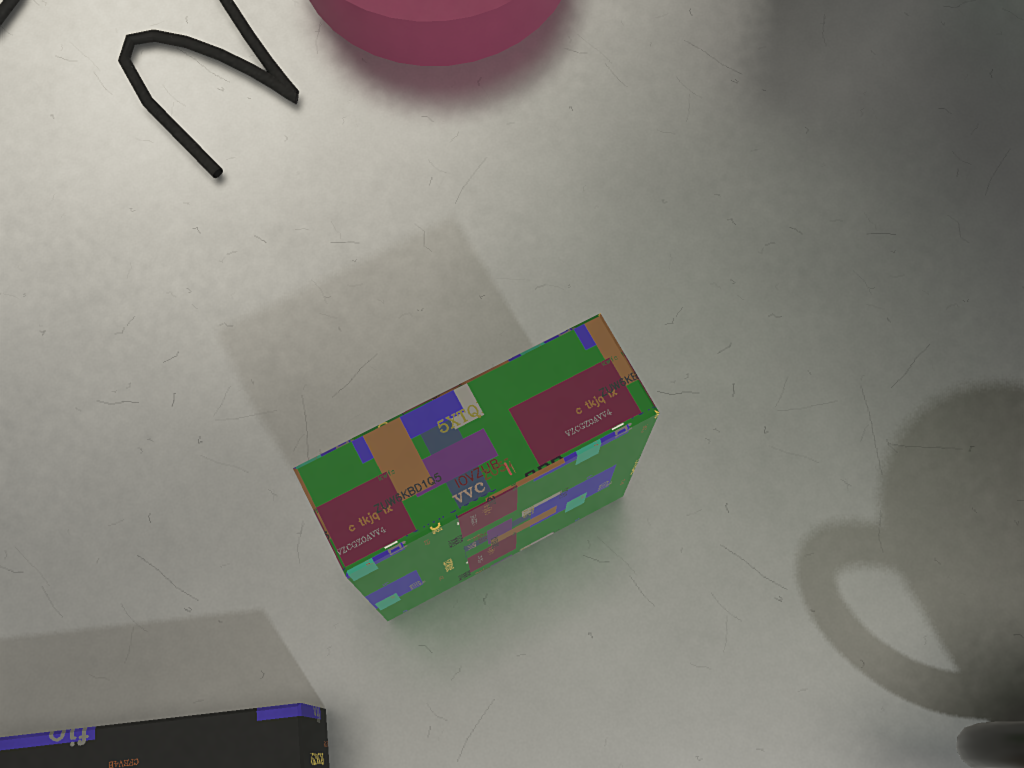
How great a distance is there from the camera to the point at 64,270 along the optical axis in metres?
0.354

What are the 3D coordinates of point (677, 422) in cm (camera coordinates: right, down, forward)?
(4.8, 1.1, 34.0)

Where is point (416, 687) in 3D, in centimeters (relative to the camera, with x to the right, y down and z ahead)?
(-2.6, 8.2, 31.7)

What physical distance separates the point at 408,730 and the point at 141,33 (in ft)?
0.755

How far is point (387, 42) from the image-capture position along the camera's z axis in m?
0.366

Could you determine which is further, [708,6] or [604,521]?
[708,6]

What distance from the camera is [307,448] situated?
0.337 meters

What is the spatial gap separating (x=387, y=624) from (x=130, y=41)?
201 mm

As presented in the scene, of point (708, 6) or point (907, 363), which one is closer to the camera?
point (907, 363)

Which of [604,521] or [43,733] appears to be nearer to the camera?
[43,733]

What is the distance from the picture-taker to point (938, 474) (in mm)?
335

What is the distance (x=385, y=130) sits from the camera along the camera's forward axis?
0.368 meters

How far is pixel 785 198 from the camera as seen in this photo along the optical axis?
1.184ft

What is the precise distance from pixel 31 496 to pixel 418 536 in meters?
0.148

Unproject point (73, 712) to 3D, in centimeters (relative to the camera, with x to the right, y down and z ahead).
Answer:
(-11.7, 8.8, 31.5)

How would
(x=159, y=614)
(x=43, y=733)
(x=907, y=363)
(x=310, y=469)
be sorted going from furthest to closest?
(x=907, y=363) > (x=159, y=614) > (x=43, y=733) > (x=310, y=469)

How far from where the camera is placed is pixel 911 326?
0.348 meters

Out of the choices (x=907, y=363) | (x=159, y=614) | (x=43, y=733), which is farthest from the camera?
(x=907, y=363)

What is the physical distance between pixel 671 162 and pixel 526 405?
143 millimetres

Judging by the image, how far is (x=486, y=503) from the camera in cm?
24.5

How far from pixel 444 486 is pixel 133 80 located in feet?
0.653

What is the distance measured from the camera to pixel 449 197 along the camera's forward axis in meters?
0.361

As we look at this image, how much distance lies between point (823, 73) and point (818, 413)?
0.113 m
